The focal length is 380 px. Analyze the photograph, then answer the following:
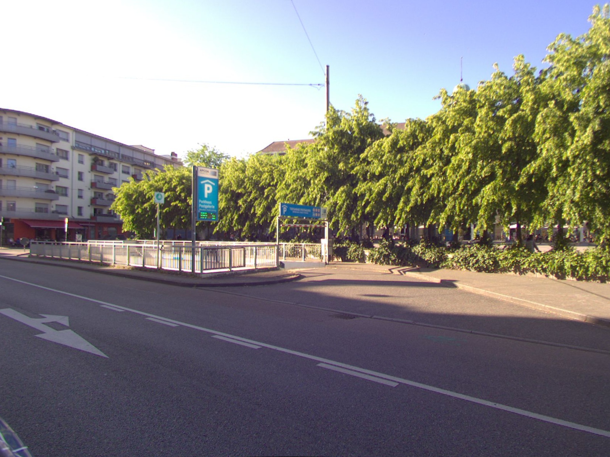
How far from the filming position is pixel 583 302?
28.1ft

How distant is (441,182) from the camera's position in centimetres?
1530

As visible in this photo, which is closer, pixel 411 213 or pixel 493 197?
pixel 493 197

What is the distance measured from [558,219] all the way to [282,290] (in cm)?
896

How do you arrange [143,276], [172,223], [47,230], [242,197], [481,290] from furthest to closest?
[47,230] → [172,223] → [242,197] → [143,276] → [481,290]

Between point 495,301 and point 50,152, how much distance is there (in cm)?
6424

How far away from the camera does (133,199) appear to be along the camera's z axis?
111 ft

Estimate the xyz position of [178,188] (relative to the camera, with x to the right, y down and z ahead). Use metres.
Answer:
(-11.02, -3.42, 32.86)

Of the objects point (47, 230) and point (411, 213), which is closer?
point (411, 213)

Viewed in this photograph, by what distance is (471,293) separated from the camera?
1043 cm

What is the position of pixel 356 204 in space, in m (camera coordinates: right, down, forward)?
(2.63, -1.21, 19.49)

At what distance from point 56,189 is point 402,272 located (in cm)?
5956

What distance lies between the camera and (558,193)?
12.3 m

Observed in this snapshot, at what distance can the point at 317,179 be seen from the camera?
19460mm

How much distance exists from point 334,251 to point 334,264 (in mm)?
1650

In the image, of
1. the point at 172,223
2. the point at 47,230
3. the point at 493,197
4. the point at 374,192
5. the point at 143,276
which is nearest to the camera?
the point at 493,197

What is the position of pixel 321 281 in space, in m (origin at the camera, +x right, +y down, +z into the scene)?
(0.57, 1.77, 13.11)

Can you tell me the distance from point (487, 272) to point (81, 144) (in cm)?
6562

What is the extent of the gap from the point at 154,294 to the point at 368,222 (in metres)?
13.3

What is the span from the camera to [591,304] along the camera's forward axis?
330 inches

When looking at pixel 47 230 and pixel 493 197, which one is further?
pixel 47 230

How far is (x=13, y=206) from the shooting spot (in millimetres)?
51123

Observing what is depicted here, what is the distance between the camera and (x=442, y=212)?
15.6 metres
